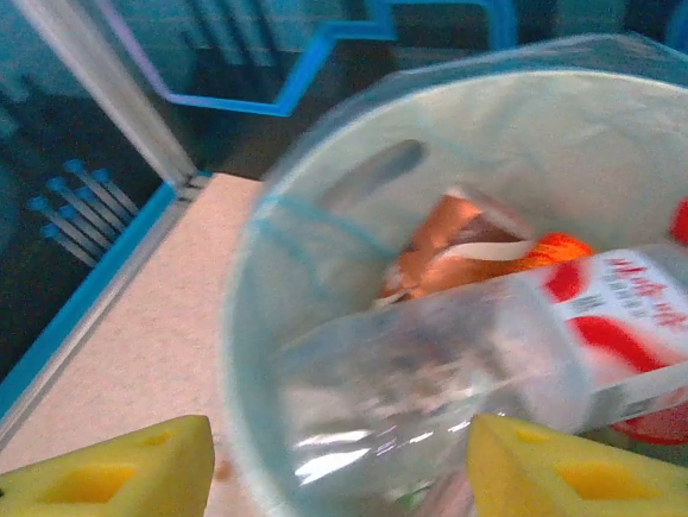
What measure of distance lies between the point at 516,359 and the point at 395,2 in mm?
323

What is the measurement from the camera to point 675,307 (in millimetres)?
173

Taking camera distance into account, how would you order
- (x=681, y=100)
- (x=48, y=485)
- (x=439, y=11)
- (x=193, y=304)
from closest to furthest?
(x=48, y=485) < (x=681, y=100) < (x=439, y=11) < (x=193, y=304)

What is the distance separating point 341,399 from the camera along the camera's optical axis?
17.9 centimetres

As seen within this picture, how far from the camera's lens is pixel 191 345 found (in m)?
0.584

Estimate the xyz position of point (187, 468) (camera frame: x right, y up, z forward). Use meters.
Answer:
(-0.027, -0.036, 0.078)

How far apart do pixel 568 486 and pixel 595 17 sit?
1.154 feet

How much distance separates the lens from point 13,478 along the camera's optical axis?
6.4 centimetres

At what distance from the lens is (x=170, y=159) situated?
781mm

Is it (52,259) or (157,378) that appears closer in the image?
(157,378)

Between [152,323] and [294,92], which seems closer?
[294,92]

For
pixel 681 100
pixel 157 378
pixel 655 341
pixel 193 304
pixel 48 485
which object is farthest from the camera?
pixel 193 304

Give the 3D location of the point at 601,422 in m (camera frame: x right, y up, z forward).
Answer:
(0.098, -0.063, 0.178)

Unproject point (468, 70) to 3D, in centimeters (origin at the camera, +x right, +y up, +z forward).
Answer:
(7.1, 10.6, 26.6)

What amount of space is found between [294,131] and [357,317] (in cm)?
42.7

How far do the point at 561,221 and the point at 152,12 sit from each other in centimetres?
49.2

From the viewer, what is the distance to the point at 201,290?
632 mm

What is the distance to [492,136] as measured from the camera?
29.2 cm

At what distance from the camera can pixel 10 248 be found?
0.616m

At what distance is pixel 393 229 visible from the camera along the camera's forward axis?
32.7 centimetres

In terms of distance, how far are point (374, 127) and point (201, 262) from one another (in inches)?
17.92

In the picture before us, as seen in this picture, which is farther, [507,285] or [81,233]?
[81,233]

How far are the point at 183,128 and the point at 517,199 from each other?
0.553 metres
